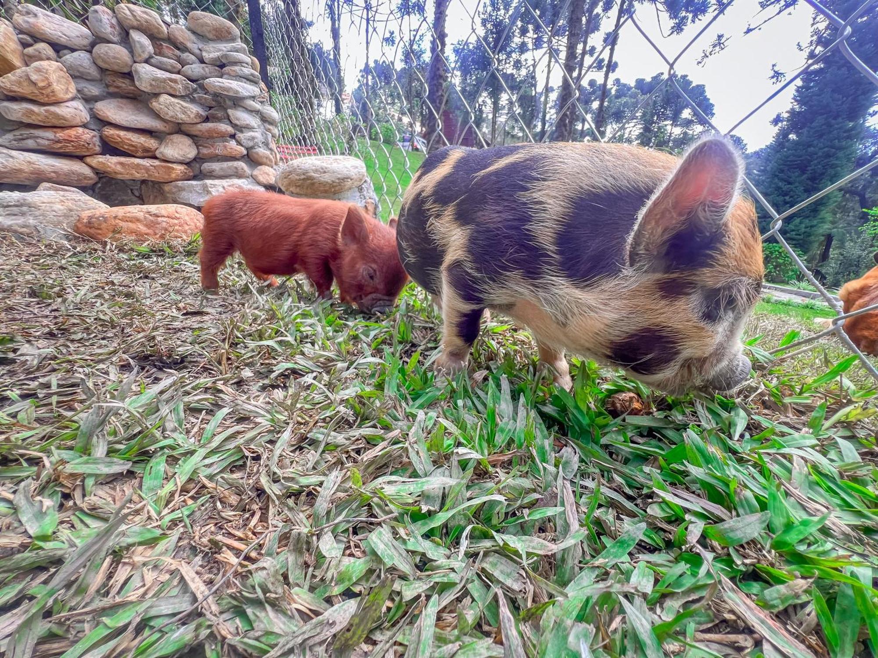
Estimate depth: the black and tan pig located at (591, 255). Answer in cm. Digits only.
45.3
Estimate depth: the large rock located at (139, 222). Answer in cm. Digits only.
122.5
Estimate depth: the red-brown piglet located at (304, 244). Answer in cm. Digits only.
86.0
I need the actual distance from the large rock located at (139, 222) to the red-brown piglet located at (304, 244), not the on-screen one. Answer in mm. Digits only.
641
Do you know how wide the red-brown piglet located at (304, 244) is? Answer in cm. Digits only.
13.6
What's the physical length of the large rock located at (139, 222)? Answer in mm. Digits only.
321
